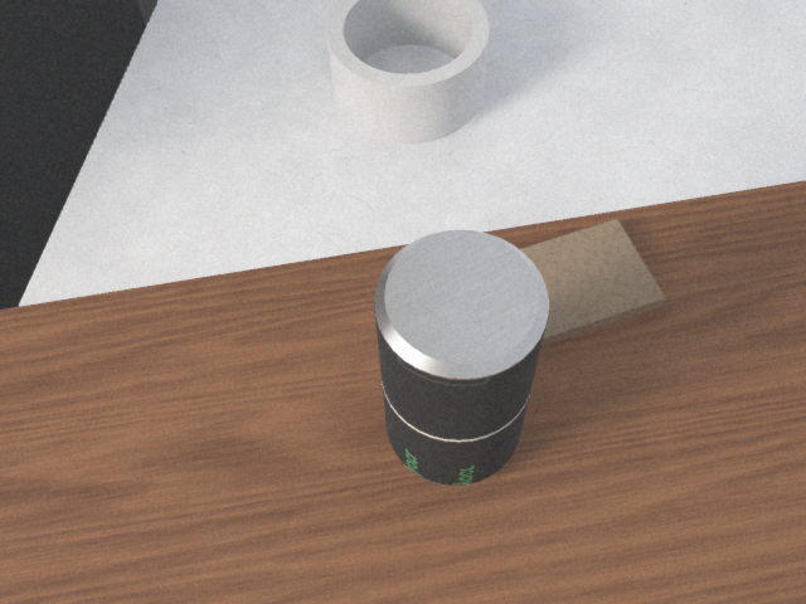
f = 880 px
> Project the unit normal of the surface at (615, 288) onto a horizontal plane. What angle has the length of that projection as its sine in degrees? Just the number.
0
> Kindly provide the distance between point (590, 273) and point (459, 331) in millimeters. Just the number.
167
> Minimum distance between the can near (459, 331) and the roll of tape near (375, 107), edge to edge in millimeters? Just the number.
152
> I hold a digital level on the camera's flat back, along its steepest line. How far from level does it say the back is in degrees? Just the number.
31
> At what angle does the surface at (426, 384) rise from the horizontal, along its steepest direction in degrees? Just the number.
90
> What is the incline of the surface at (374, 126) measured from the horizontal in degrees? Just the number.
90
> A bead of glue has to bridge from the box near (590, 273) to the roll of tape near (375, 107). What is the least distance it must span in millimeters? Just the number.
98
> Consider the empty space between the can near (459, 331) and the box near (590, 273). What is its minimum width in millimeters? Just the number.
26
